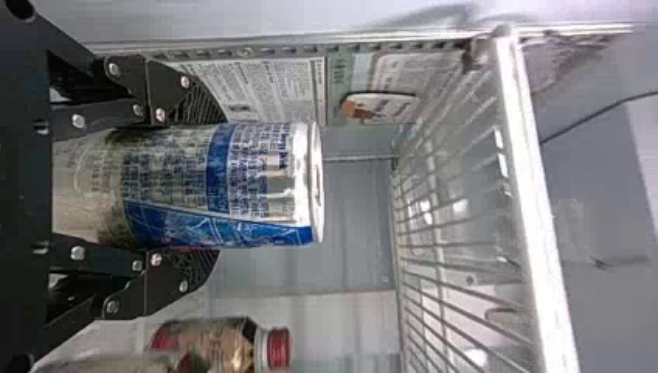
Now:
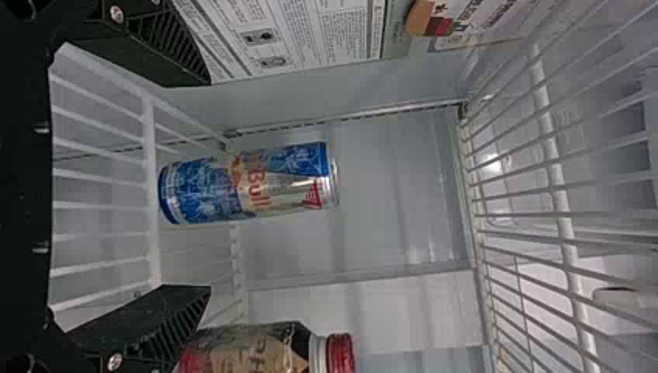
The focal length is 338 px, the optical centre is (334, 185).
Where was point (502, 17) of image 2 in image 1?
[403, 112]
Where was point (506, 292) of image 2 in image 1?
[414, 307]
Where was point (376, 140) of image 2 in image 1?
[328, 181]
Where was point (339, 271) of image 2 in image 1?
[289, 286]
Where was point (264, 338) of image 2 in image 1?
[222, 325]
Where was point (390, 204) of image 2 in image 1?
[335, 233]
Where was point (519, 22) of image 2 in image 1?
[416, 114]
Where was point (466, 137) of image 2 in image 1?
[396, 184]
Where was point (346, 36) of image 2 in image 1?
[301, 113]
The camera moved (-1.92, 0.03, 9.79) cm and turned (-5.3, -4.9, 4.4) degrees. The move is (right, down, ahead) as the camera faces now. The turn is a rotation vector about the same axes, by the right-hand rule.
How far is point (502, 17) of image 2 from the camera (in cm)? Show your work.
In image 1: (403, 112)
Lens distortion: small
Corrected for the turn = (403, 112) rotated by (5.3, 4.9, -4.4) degrees = (429, 70)
Shift in x = 429 - 502 = -73 px
Pixels from centre = 429 - 334 = 95 px
Depth = (focal length × move right - pixels from centre × move ahead) / shift = (338 × (-1.92) - 95 × 9.79) / (-73) = (-648.96 - 930.05) / (-73) = -1579.01 / (-73) = 21.6 cm
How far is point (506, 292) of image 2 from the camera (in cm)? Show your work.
In image 1: (414, 307)
Lens distortion: small
Corrected for the turn = (414, 307) rotated by (5.3, 4.9, -4.4) degrees = (451, 268)
Shift in x = 451 - 506 = -55 px
Pixels from centre = 451 - 334 = 117 px
Depth = (focal length × move right - pixels from centre × move ahead) / shift = (338 × (-1.92) - 117 × 9.79) / (-55) = (-648.96 - 1145.43) / (-55) = -1794.39 / (-55) = 32.6 cm
